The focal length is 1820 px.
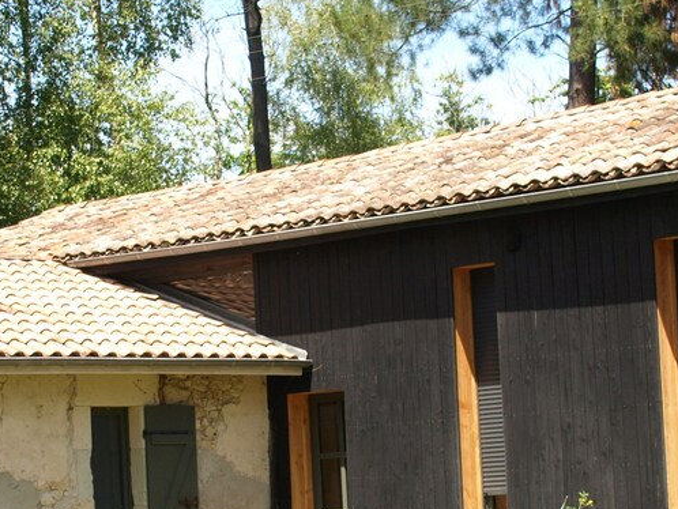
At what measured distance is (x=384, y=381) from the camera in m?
15.9

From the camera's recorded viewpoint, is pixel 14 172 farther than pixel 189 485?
Yes

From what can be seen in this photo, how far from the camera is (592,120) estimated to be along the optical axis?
54.2 feet

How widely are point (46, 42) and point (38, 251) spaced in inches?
432

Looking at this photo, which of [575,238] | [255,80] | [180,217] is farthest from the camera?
[255,80]

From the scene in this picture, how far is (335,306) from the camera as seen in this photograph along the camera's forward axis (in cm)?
1646

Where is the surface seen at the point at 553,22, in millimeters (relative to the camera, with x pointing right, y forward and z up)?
(3135, 26941, 3391)

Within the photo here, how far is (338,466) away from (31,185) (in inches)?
480

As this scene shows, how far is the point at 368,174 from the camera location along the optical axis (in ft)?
58.3

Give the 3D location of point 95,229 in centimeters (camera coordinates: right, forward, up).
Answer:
(-265, 1983, 27)

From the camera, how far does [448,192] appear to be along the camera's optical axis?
48.6ft

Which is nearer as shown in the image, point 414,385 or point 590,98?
point 414,385

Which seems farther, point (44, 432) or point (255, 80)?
point (255, 80)

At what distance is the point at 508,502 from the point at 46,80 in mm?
16943

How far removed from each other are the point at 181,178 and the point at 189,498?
1630cm

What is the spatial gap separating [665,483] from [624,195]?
222 cm

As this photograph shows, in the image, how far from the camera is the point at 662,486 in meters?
13.7

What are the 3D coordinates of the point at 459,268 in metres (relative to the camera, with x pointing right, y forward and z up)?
(1.01, 15.35, -0.12)

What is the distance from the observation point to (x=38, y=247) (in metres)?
19.8

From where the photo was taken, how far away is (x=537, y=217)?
14.7 m

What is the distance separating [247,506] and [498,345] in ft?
10.6

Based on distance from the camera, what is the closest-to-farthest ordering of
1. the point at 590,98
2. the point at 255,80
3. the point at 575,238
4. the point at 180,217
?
the point at 575,238, the point at 180,217, the point at 590,98, the point at 255,80

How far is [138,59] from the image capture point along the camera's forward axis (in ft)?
99.4
